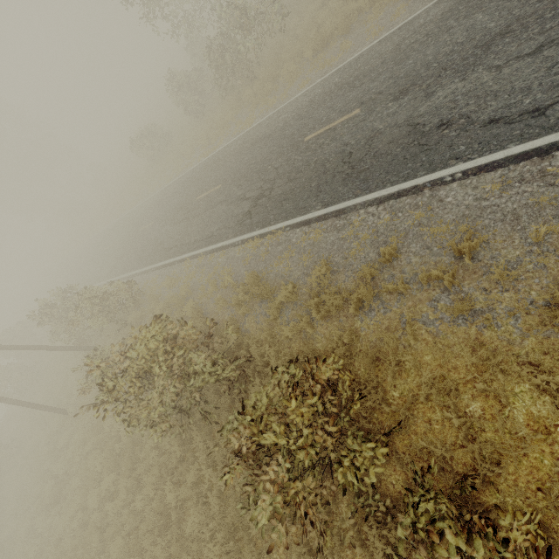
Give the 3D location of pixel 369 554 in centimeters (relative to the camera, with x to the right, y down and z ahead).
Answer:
(154, 471, 480)

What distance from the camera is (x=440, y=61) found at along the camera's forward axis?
7.68 m

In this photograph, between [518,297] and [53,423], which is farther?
[53,423]

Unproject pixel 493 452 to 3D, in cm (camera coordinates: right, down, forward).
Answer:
(323, 261, 421)

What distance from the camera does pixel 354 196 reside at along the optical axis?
7.93 metres

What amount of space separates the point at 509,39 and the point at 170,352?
10.9 m

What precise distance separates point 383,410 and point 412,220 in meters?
4.27

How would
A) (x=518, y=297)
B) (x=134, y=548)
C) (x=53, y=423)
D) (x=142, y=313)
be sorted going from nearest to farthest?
(x=518, y=297), (x=134, y=548), (x=142, y=313), (x=53, y=423)

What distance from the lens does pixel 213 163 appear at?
16.1m

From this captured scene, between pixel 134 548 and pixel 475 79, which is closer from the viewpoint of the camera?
pixel 475 79

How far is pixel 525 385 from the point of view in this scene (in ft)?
14.5

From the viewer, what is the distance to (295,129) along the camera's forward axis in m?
11.4

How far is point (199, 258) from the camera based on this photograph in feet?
41.3

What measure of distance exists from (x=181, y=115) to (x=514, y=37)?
26.7 metres

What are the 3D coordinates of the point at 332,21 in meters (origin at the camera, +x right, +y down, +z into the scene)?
(2.53, -12.36, 13.38)

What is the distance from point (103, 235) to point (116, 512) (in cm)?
2555

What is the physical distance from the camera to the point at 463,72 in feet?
23.1

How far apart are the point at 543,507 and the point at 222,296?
918cm

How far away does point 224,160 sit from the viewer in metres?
15.1

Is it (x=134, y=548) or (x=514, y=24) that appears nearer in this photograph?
(x=514, y=24)

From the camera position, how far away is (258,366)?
7734 mm

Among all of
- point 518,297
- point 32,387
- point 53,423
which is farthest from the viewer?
point 32,387
